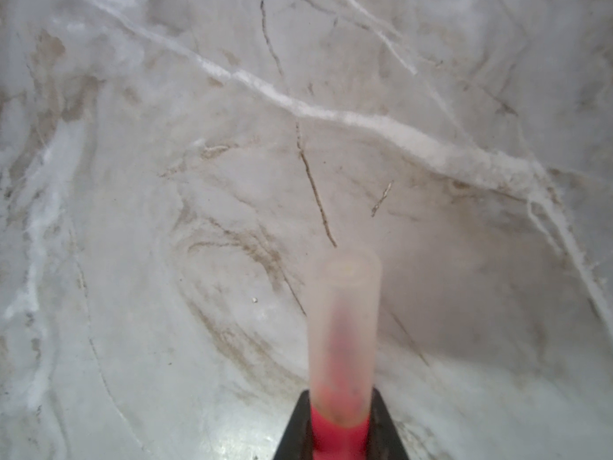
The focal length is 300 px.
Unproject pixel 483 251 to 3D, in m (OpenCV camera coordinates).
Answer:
(0.065, 0.007, 0.102)

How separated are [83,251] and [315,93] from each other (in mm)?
136

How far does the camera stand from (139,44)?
151mm

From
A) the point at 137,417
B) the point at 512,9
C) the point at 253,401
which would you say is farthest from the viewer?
the point at 137,417

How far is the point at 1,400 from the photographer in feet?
0.596

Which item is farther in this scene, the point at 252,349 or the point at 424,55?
the point at 252,349

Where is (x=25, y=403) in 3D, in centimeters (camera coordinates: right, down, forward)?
(-14.8, 8.7, 17.6)

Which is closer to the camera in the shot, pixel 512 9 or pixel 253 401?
pixel 512 9

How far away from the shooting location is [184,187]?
143 millimetres

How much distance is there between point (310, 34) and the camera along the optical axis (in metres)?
0.124

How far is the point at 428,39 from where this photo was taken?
0.109 metres

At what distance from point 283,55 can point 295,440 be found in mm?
128

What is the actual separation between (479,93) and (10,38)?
233mm

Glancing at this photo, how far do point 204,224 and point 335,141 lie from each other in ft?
0.223

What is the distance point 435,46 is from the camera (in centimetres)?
10.8

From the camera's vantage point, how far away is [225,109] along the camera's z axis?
0.136 meters

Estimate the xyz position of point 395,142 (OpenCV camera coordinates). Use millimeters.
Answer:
(35, -32, 113)

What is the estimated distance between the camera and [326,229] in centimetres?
12.2

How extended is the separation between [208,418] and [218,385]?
1.5 cm

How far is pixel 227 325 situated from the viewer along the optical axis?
0.136 meters

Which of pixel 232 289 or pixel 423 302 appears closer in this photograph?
pixel 423 302

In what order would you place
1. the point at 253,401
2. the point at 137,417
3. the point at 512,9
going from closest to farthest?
1. the point at 512,9
2. the point at 253,401
3. the point at 137,417

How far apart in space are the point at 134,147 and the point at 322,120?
92 mm
